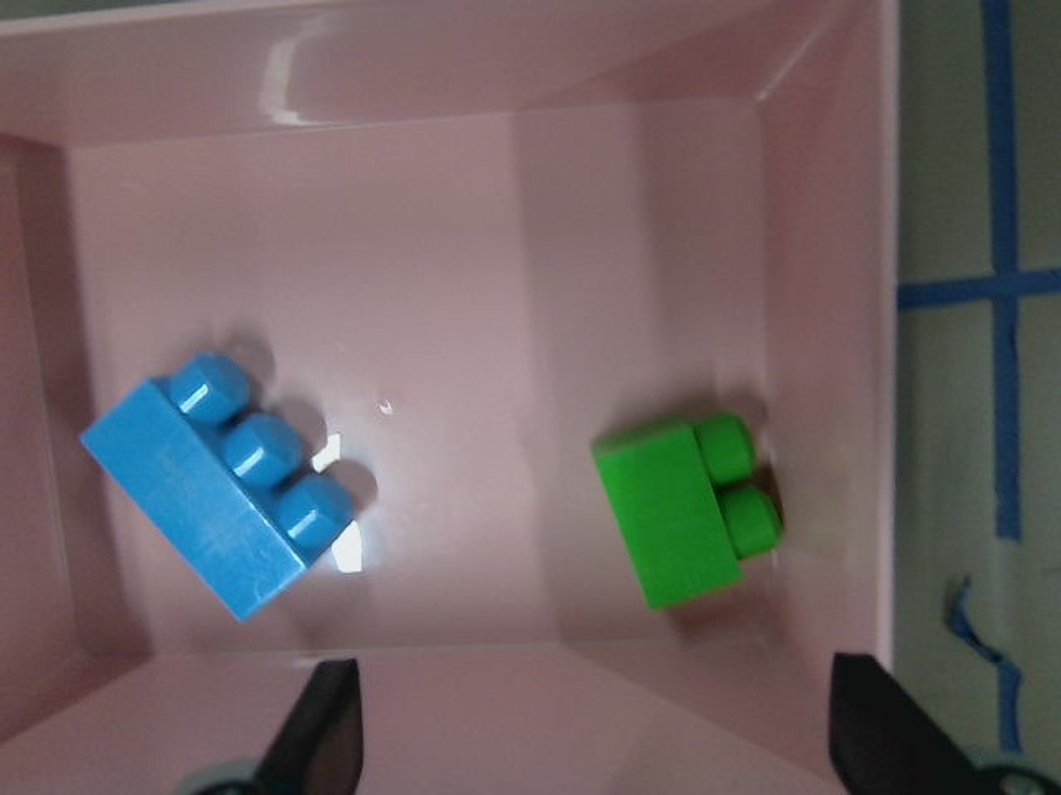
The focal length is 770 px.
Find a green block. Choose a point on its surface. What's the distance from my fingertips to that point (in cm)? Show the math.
Where the fingertips would meet: at (592, 680), depth ≈ 16.0 cm
Green block: at (687, 530), depth ≈ 28.4 cm
Forward = object depth - fingertip depth = 28.4 - 16.0 = 12.4 cm
Right of the fingertips ≈ 4.3 cm
Down from the fingertips ≈ -0.9 cm
Total distance = √(forward² + right² + down²) = √(12.4² + 4.3² + (-0.9)²) = 13.2 cm
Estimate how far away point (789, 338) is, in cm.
27.9
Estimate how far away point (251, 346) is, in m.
0.315
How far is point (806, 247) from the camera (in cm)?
25.8
